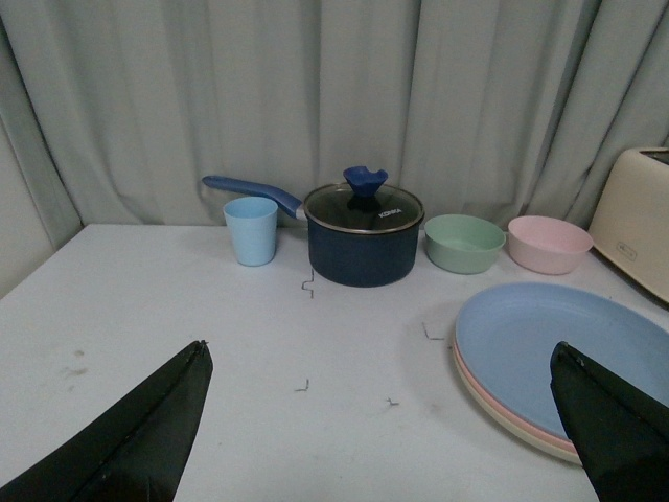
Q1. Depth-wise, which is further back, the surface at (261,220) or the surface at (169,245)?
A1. The surface at (169,245).

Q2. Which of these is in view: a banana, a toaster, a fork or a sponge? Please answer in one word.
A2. Toaster

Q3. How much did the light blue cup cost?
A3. The price of the cup cannot be determined from the photo.

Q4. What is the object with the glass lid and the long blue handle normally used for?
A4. It is normally used for cooking food on a stove.

